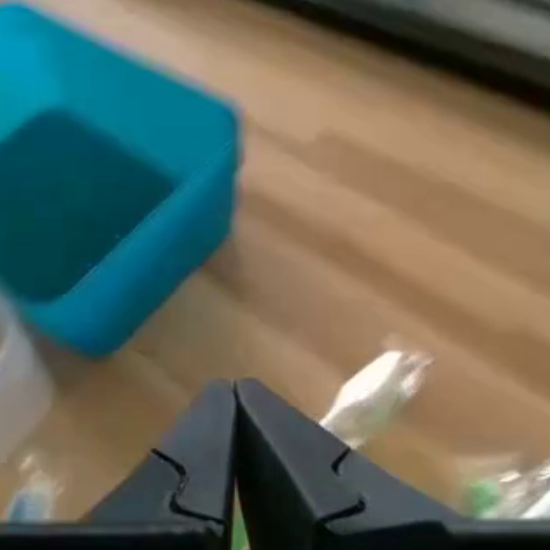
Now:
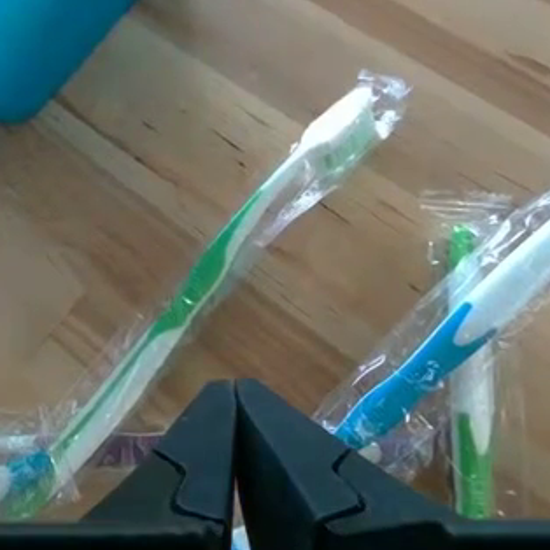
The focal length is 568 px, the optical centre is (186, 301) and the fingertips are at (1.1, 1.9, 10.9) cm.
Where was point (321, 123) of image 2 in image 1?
[356, 382]
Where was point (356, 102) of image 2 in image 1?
[385, 367]
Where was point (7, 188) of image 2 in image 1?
[87, 413]
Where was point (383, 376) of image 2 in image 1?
out of view
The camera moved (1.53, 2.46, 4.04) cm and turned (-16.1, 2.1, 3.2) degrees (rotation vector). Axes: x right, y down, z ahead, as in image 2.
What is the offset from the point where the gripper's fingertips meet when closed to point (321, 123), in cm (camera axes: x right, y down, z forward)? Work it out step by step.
Match in image 1: (356, 382)
Lens distortion: small
Without the rotation = (356, 382) rotated by (16.1, -2.1, -3.2) degrees = (333, 212)
Disparity in y = 212 - 123 = 89 px
Pixels from centre = 212 - 301 = -89 px
Depth = (focal length * move down - pixels from centre * move ahead) / disparity = (568 * 2.46 - (-89) * 4.04) / 89 = (1397.28 - (-359.56)) / 89 = 1756.84 / 89 = 19.7 cm
Right of the camera = (x - centre x) * depth / focal length = (321 - 186) * 19.7 / 568 = 4.7 cm
Down from the camera = (y - centre y) * depth / focal length = (123 - 301) * 19.7 / 568 = -6.2 cm
Offset = (right, down, depth) - fingertips = (4.7, -6.2, 19.7) - (1.1, 1.9, 10.9) = (3.6, -8.1, 8.8) cm
Between the fingers? no
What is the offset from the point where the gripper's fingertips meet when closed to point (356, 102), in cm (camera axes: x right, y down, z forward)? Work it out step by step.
Match in image 1: (385, 367)
Lens distortion: small
Without the rotation = (385, 367) rotated by (16.1, -2.1, -3.2) degrees = (362, 196)
Disparity in y = 196 - 102 = 94 px
Pixels from centre = 196 - 301 = -105 px
Depth = (focal length * move down - pixels from centre * move ahead) / disparity = (568 * 2.46 - (-105) * 4.04) / 94 = (1397.28 - (-424.2)) / 94 = 1821.48 / 94 = 19.4 cm
Right of the camera = (x - centre x) * depth / focal length = (356 - 186) * 19.4 / 568 = 5.8 cm
Down from the camera = (y - centre y) * depth / focal length = (102 - 301) * 19.4 / 568 = -6.8 cm
Offset = (right, down, depth) - fingertips = (5.8, -6.8, 19.4) - (1.1, 1.9, 10.9) = (4.7, -8.7, 8.5) cm
Between the fingers? no
